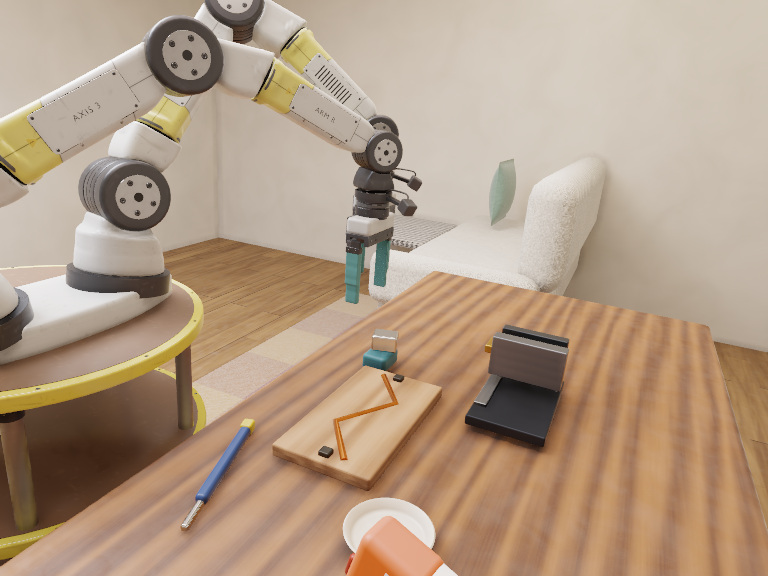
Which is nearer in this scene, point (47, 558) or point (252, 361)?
point (47, 558)

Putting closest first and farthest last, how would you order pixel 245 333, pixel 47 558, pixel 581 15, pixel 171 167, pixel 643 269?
pixel 47 558 < pixel 245 333 < pixel 581 15 < pixel 643 269 < pixel 171 167

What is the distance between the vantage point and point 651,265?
353.6 centimetres

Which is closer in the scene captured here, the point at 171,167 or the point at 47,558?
the point at 47,558

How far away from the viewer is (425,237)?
140.14 inches

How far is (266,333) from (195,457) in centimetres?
233.6

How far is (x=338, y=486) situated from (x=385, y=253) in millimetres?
488

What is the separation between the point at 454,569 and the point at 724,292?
11.300 ft

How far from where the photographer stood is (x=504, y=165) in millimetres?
3266

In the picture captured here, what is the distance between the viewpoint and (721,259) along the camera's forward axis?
3.361 m

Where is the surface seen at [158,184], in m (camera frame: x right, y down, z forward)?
(-0.388, -0.178, 0.947)

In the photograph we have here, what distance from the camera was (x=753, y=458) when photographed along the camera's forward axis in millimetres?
2278

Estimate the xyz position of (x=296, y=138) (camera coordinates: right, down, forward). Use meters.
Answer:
(-0.699, -1.195, 4.394)

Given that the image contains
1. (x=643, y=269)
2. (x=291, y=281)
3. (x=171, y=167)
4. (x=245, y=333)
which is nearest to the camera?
(x=245, y=333)

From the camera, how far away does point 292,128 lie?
4.386 meters

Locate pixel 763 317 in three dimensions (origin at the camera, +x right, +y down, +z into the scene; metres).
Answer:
(2.311, 0.180, 3.348)

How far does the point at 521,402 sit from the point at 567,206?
1.398 meters

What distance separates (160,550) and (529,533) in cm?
44.4

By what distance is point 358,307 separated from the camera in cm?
355.2

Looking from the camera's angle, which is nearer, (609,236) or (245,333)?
(245,333)

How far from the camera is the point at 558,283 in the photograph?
2283mm

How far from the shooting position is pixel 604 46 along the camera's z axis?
3.328 m

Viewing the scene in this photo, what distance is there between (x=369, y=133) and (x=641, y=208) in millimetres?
3039
